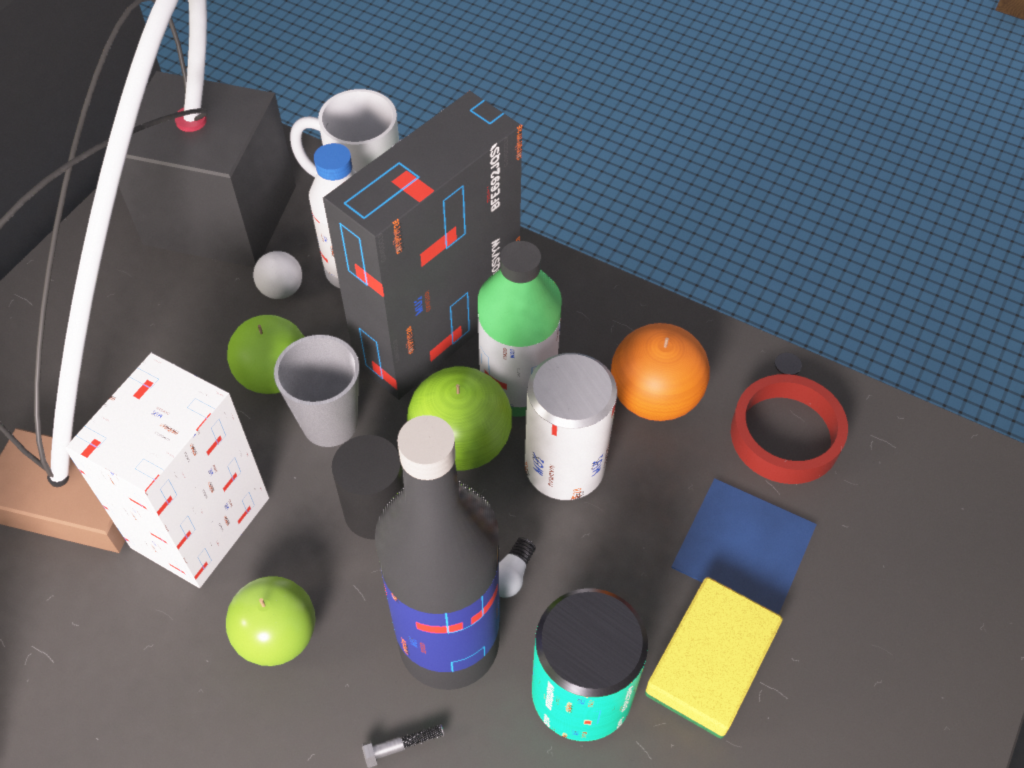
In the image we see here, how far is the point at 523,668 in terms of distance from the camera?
0.832 meters

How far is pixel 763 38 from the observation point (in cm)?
255.5

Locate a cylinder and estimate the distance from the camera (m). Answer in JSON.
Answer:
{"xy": [366, 480], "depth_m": 0.830}

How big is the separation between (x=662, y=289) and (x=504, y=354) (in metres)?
0.217

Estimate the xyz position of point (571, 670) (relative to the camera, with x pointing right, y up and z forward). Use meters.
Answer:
(0.038, -0.184, 0.719)

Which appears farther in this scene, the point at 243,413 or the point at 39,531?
the point at 243,413

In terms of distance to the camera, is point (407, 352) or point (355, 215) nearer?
point (355, 215)

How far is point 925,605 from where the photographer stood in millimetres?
861

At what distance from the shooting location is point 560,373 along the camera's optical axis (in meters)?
0.829

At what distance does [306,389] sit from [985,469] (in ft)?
1.861

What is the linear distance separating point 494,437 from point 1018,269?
167.7cm

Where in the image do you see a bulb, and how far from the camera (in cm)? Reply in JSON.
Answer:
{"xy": [514, 567], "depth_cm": 85.0}

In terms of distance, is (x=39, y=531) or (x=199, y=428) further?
(x=39, y=531)

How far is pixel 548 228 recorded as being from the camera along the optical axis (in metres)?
2.241

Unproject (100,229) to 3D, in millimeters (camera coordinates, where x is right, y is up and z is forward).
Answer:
(-292, 110, 794)

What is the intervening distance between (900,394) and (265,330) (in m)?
0.543

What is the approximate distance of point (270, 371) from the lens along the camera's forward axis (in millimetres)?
918

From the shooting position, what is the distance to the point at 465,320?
965 mm

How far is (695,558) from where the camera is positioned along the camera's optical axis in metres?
0.878
